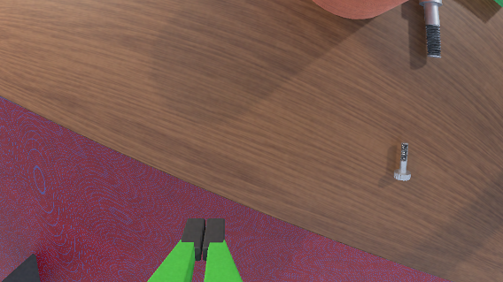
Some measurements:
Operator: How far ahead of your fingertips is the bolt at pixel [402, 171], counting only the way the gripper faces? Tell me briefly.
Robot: Estimated 0.041m.
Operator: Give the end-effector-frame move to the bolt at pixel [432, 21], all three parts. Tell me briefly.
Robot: Should be 0.155m right, 0.130m up and 0.020m forward.
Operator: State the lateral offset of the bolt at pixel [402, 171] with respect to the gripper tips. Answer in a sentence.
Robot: That's 0.145m right.
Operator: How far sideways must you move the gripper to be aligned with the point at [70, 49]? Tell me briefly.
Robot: Approximately 0.128m left.
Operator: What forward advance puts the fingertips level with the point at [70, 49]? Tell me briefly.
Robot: Around 0.087m forward.
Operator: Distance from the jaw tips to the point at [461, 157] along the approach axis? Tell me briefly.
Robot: Around 0.037m to go.
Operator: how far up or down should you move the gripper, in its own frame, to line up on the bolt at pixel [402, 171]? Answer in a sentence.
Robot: I'd say 0.018m up.
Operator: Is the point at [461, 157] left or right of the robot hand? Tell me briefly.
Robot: right
